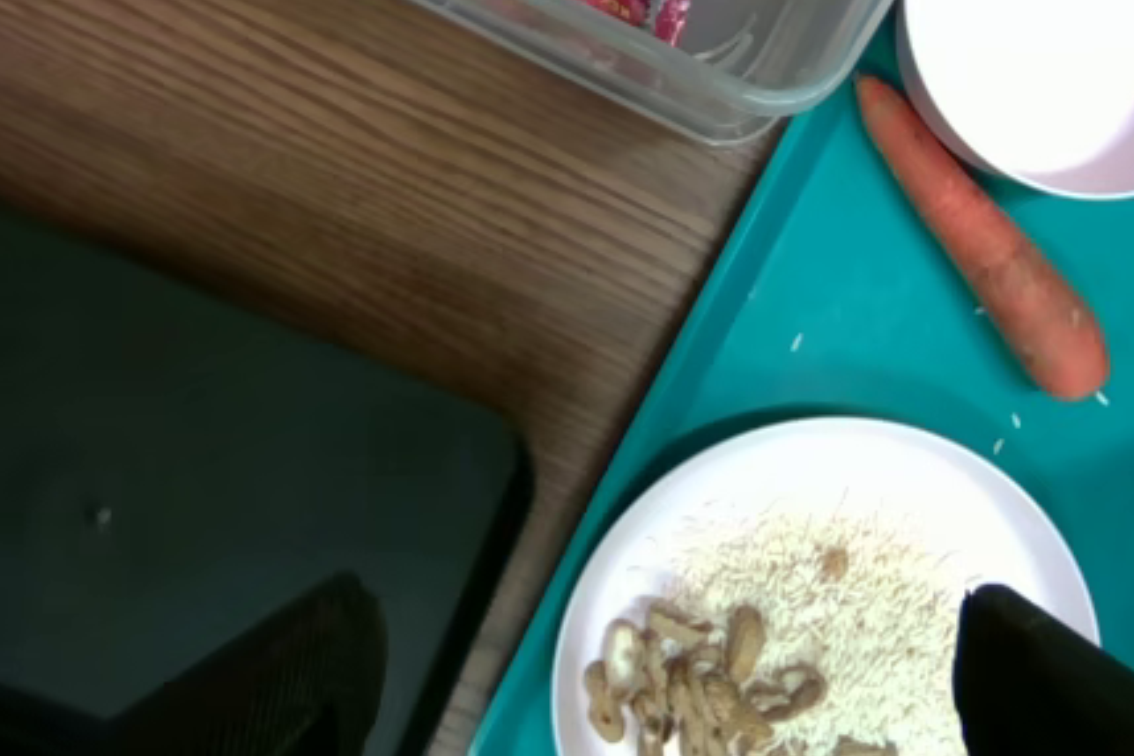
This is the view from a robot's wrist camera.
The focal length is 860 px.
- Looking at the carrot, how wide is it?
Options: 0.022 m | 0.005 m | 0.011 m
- 0.022 m
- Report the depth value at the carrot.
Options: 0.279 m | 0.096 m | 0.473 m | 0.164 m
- 0.279 m
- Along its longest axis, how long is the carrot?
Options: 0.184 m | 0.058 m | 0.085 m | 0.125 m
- 0.125 m
